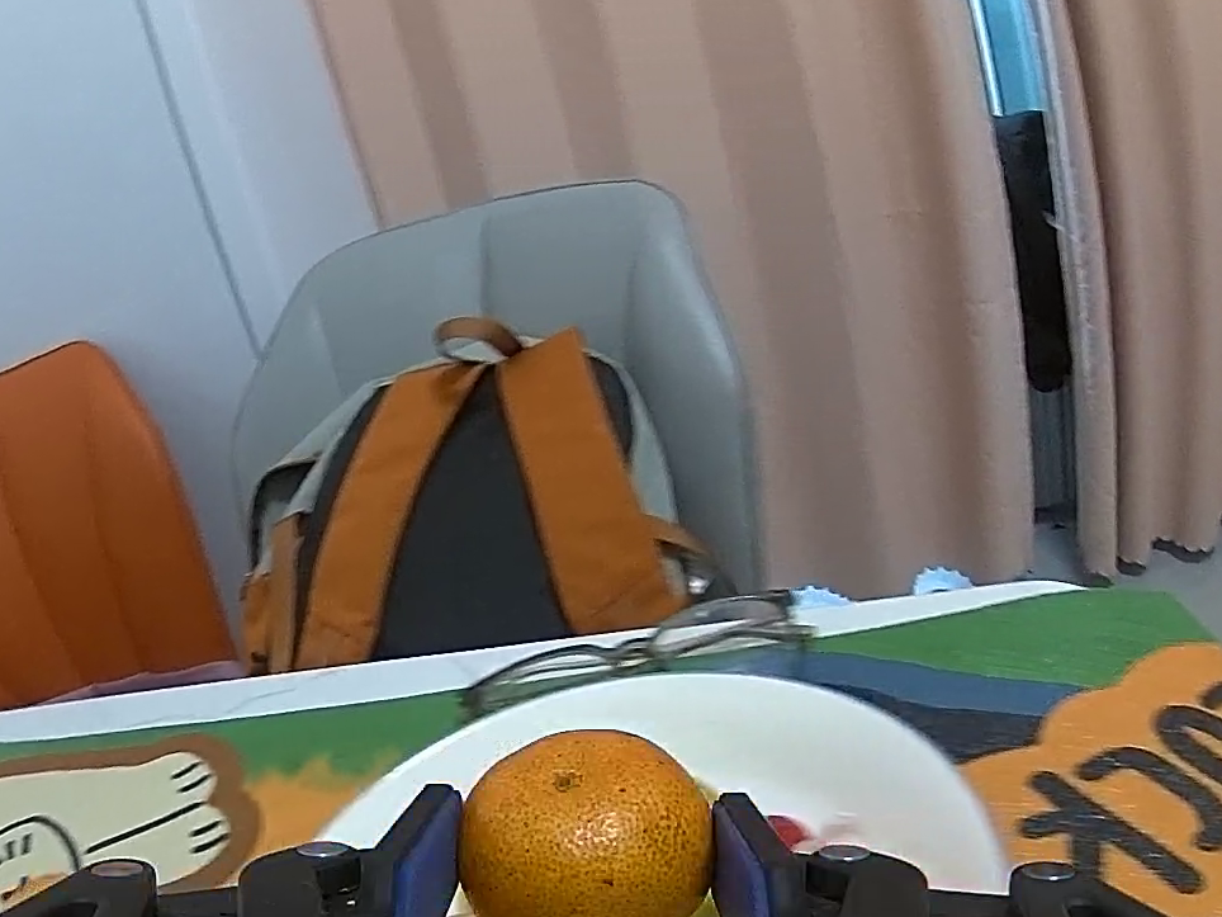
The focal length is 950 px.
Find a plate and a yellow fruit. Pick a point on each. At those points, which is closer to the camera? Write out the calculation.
Plate: at (811, 755), depth: about 27.6 cm
Yellow fruit: at (587, 830), depth: about 12.2 cm
Depths: 12.2 < 27.6
Closer to the camera: yellow fruit
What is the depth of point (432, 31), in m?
1.215
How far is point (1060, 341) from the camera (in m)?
1.400
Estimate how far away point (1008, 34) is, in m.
1.196
